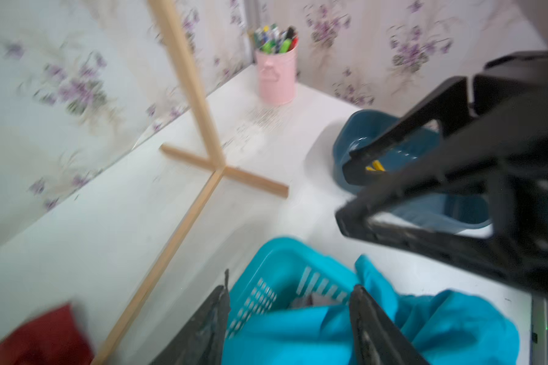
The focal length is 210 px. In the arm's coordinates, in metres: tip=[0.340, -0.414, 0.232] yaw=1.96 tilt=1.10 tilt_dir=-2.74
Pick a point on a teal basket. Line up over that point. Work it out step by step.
Teal basket: pixel (288, 271)
Spot straight below the gripper: (292, 318)
Gap right in the image: about -0.005 m
Gap up in the image: about 0.045 m
Image right, in the arm's axes = (cos(yaw), sin(yaw)) = (cos(1.96), sin(1.96)) = (-0.379, 0.925)
Image up, in the arm's axes = (-sin(yaw), cos(yaw)) = (-0.925, -0.379)
Move = gap right * image right + gap up * image up = -0.005 * (-0.379, 0.925) + 0.045 * (-0.925, -0.379) = (-0.040, -0.022) m
New position = tip + move = (0.340, -0.414) + (-0.040, -0.022) = (0.300, -0.436) m
Distance to move = sqrt((-0.040)^2 + (-0.022)^2) = 0.046 m
Lined up to begin with (within 0.02 m)? 0.046 >= 0.02, so no
